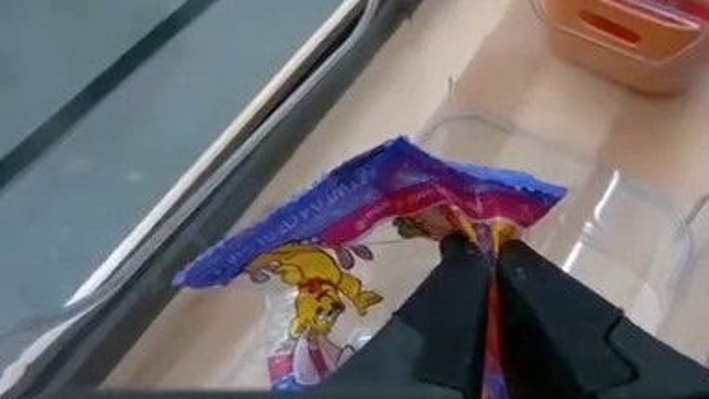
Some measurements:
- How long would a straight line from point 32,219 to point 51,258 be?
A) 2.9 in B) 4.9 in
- B) 4.9 in
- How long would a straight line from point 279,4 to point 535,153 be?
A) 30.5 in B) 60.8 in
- B) 60.8 in
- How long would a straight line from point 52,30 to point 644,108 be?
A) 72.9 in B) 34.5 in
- A) 72.9 in
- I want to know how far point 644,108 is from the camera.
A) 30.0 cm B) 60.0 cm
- A) 30.0 cm
